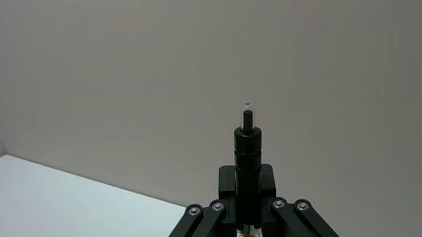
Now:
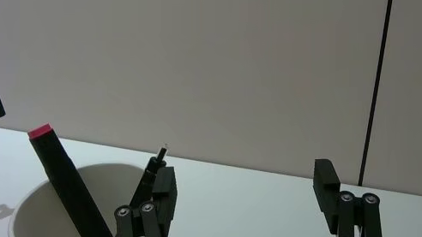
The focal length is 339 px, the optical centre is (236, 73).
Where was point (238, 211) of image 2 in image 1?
out of view
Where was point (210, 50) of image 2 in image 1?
[347, 146]
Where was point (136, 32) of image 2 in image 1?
[264, 125]
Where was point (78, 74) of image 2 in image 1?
[207, 157]
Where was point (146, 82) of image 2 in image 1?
[275, 171]
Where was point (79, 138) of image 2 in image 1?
hidden
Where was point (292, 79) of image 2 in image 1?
out of view
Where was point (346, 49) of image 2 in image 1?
out of view
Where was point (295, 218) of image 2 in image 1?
out of view
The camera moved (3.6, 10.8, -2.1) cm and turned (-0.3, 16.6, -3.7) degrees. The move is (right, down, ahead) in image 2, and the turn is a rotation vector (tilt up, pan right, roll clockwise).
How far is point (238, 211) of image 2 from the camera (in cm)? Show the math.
In image 1: out of view, so can't triangulate
Depth by eye ≈ 37.6 cm
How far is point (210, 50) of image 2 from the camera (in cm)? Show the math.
In image 1: (347, 146)
Lens distortion: small
Corrected for the turn = (347, 146) rotated by (0.3, -16.6, 3.7) degrees = (240, 144)
Disparity in y = 144 - 50 = 94 px
Pixels from centre = 144 - 73 = 71 px
Depth = (focal length × move down - pixels from centre × move ahead) / disparity = (339 × 10.8 - 71 × (-2.1)) / 94 = (3661.2 - (-149.1)) / 94 = 3810.3 / 94 = 40.5 cm
